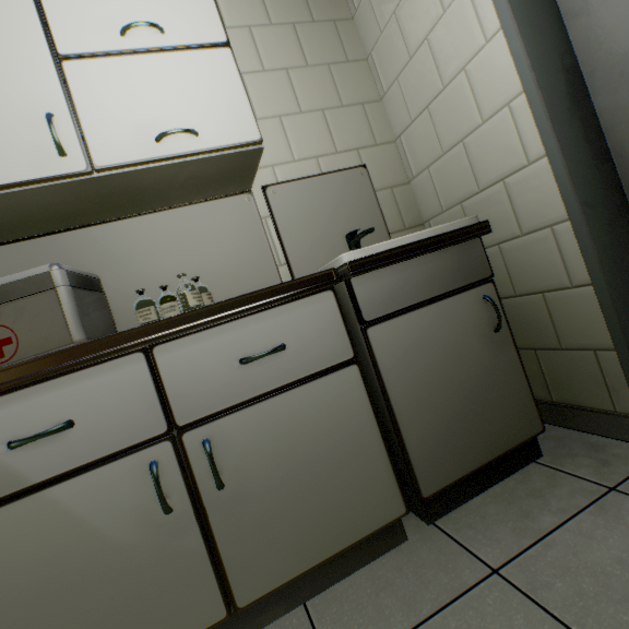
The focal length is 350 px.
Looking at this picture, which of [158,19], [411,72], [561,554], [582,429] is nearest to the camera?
[561,554]

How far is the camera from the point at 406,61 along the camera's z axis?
68.0 inches

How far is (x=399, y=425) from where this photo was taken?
3.98ft

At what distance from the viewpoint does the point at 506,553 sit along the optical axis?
105 centimetres

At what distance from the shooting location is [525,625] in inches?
33.2

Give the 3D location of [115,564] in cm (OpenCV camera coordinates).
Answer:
(-52, 65, 92)

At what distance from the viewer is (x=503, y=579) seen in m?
0.97

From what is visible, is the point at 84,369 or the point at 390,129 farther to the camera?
the point at 390,129

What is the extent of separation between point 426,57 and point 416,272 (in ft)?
3.66

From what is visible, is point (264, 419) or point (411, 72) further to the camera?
point (411, 72)

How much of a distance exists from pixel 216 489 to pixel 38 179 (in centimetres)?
110

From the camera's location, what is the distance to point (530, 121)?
1304mm

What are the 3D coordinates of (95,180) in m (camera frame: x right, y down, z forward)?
(-0.75, -0.46, 1.16)

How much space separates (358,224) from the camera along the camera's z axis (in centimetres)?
185

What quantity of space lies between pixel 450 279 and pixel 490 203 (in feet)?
1.71

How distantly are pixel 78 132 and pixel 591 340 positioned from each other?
6.50 ft

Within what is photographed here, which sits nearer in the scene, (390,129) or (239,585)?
(239,585)

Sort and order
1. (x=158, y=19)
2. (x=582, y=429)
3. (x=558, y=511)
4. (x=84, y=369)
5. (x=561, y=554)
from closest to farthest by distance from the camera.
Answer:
(x=84, y=369) < (x=561, y=554) < (x=558, y=511) < (x=158, y=19) < (x=582, y=429)

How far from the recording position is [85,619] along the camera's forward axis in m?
0.89

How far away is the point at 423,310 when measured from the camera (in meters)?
1.28

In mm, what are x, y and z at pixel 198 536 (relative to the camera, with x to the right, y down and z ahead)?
(-327, 619, 985)

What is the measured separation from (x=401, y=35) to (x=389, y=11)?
0.15 m

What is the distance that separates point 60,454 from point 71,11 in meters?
1.43
